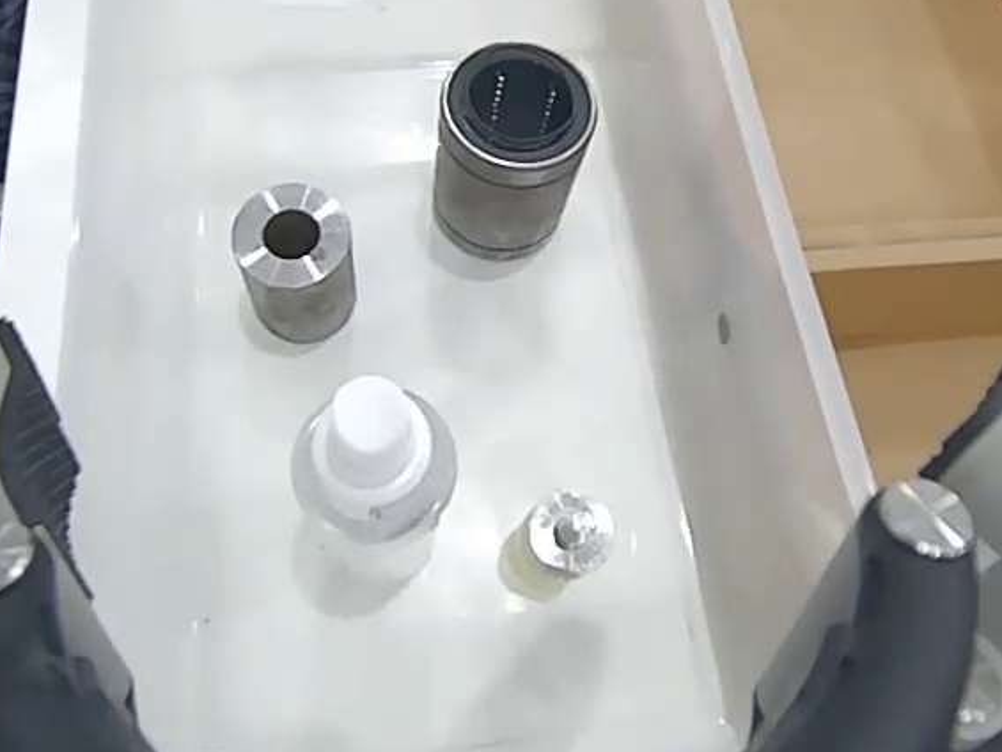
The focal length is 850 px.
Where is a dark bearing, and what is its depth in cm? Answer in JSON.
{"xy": [515, 153], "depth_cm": 27.1}
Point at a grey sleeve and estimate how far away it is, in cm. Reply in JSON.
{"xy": [297, 263], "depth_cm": 27.0}
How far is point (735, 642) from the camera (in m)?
0.27
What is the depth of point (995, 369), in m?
0.32
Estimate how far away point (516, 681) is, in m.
0.27
